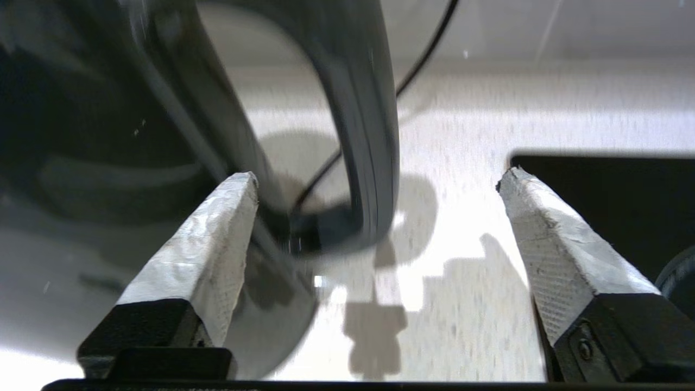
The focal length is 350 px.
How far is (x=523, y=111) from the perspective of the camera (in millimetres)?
349

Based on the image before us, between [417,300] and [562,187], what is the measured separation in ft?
0.532

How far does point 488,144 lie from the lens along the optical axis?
33.9 centimetres

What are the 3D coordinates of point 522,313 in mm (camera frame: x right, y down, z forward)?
(125, 81, 251)

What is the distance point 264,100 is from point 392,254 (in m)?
0.217

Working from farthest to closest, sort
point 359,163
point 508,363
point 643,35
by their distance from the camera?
point 643,35 → point 508,363 → point 359,163

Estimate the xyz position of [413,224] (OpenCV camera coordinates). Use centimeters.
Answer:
(5.6, 2.0, 29.9)

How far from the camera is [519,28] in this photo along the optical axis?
301mm

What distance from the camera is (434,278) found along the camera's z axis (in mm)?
271

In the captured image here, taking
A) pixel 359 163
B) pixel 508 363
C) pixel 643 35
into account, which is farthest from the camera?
pixel 643 35

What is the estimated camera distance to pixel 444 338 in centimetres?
24.7

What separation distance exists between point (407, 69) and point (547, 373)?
0.277m

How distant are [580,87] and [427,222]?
202 mm

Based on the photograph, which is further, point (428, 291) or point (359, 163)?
point (428, 291)

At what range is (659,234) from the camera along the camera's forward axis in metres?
0.271

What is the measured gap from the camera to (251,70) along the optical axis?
1.204ft

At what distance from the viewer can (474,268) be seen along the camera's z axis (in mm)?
273

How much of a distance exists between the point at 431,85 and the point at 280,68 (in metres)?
0.153

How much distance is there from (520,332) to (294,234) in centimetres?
17.8

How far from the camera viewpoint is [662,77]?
320mm

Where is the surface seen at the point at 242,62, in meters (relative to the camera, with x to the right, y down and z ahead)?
(-0.107, -0.141, 0.362)

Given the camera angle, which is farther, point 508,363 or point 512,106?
point 512,106

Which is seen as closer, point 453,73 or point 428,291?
point 428,291
